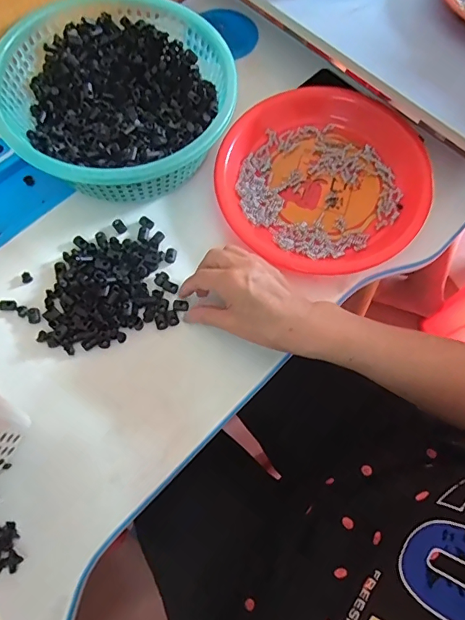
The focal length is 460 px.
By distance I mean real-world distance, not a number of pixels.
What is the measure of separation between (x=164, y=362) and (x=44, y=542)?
18.0 cm

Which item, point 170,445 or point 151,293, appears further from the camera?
point 151,293

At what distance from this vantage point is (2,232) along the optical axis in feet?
1.712

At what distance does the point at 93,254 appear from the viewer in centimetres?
49.1

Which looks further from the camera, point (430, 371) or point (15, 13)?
point (15, 13)

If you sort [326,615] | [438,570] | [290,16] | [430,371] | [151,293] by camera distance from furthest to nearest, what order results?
[290,16] → [151,293] → [430,371] → [326,615] → [438,570]

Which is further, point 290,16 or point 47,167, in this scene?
point 290,16

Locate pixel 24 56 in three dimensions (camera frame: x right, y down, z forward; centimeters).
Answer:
(-22.6, -27.6, 50.7)

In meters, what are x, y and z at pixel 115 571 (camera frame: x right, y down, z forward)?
(-0.228, 0.513, 0.917)

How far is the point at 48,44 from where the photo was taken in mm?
521

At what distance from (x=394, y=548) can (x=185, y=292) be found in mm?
285

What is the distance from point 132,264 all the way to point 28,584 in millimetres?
294

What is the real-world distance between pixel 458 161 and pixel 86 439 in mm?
493

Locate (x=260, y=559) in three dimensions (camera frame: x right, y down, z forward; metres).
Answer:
(0.028, 0.249, 0.459)

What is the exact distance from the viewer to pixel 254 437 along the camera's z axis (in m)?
0.605

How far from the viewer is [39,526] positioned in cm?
40.1

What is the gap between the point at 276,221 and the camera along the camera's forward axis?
50.0 centimetres

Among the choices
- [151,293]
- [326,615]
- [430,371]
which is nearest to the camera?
[326,615]

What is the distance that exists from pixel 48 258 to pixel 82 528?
267 millimetres

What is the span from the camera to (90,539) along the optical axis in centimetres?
40.2

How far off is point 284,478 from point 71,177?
424 mm

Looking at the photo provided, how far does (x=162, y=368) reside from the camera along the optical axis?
446 mm

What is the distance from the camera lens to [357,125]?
20.76 inches
